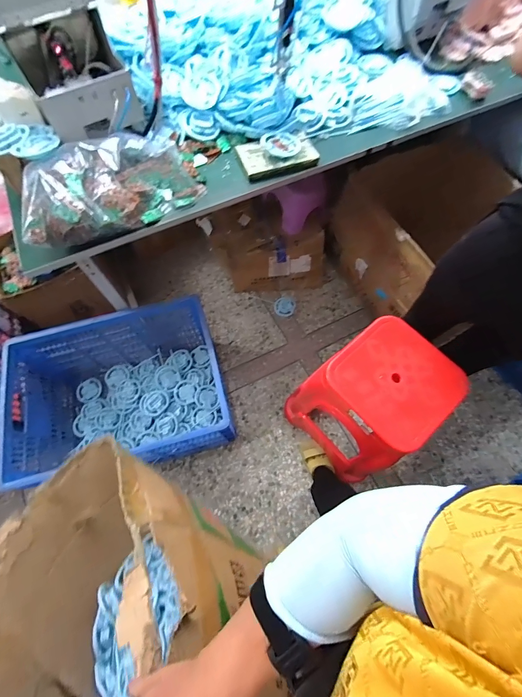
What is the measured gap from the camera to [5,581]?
1.706 ft

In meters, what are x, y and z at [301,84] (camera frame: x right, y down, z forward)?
(0.120, -0.783, 0.894)

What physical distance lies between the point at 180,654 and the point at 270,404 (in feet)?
3.333

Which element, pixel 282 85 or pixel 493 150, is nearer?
pixel 282 85

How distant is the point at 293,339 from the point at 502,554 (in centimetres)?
131.6

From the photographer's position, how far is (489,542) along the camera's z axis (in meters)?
0.182

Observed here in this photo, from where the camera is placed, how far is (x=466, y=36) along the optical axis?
1.031 meters

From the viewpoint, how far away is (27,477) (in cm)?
90.6

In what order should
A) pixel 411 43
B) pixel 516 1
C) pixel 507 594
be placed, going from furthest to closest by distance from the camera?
pixel 516 1 > pixel 411 43 > pixel 507 594

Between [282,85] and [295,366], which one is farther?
[295,366]

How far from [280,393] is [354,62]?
1237mm

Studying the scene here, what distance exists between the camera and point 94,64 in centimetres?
70.1

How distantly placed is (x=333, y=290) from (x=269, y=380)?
2.017 ft

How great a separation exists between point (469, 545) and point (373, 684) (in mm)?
111

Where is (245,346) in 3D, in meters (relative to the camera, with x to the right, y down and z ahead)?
(-0.078, -0.012, 1.481)

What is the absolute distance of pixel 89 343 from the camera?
1194 millimetres

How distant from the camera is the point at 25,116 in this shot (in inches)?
28.96

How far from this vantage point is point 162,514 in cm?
56.9

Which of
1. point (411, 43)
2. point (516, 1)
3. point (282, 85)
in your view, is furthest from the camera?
point (516, 1)

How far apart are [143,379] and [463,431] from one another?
1.412 metres

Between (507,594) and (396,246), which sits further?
(396,246)

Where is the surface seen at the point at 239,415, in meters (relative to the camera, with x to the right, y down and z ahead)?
(-0.098, 0.293, 1.361)

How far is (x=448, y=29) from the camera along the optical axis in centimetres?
103.8
